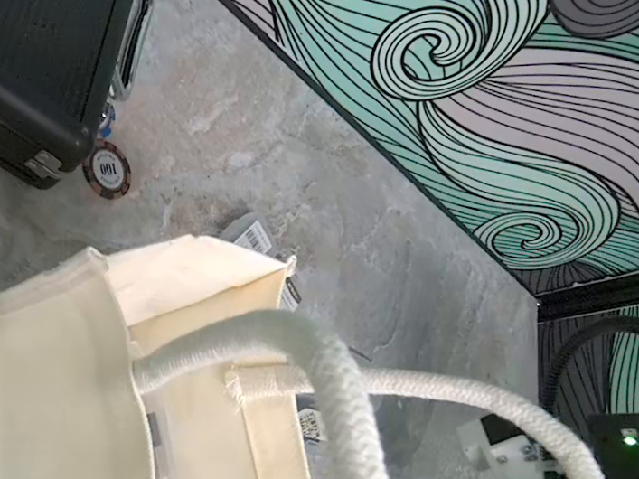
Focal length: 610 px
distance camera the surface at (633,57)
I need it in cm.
Around 72.1 centimetres.
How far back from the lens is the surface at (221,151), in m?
Maybe 0.541 metres.
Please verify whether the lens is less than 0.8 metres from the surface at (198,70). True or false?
true
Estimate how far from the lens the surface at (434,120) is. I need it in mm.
Depth: 776 millimetres.
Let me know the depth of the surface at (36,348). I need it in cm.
It's roughly 26.5 centimetres from the lens.
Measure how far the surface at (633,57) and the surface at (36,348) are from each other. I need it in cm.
It's about 64.3 centimetres.
